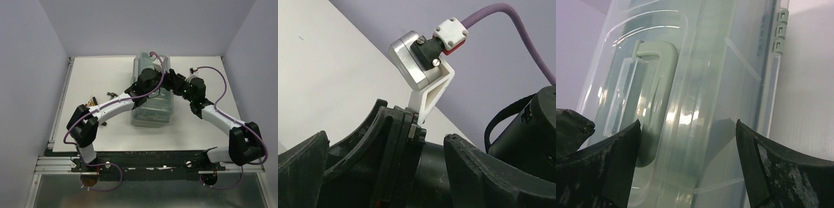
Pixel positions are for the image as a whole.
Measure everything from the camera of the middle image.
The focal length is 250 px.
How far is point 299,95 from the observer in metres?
0.453

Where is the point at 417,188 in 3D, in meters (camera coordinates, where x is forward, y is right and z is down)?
(0.179, 0.000, 0.060)

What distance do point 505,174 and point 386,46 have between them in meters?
0.640

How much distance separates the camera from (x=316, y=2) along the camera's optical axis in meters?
0.639

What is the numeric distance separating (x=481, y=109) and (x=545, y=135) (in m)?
0.486

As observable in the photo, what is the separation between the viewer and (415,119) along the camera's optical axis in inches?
6.94

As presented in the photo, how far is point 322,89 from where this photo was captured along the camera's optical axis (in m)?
0.490

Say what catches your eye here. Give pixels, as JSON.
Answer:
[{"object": "purple cable", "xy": [506, 7]}]

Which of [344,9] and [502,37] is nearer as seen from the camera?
[502,37]

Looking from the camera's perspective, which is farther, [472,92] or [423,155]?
[472,92]

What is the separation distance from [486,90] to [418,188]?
0.467 metres

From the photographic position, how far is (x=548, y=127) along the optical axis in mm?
155

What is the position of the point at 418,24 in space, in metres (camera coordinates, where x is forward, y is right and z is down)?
(0.618, 0.003, -0.193)

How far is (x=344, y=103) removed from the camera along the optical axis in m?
0.499

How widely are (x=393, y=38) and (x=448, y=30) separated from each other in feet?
1.651

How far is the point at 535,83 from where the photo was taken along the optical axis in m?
0.546

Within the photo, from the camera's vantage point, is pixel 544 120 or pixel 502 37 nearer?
pixel 544 120

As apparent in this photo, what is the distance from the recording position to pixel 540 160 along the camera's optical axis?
0.160m
